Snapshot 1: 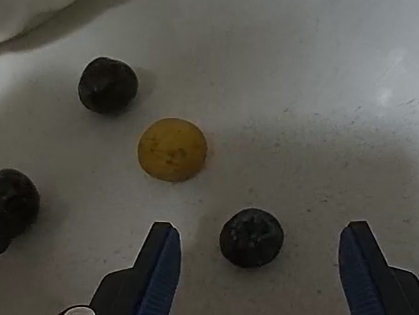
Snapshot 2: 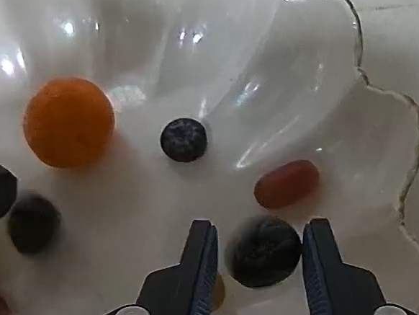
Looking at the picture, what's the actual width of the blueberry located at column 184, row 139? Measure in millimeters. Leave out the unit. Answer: 23
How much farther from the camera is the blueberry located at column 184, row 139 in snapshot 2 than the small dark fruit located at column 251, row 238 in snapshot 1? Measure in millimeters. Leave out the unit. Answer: 60
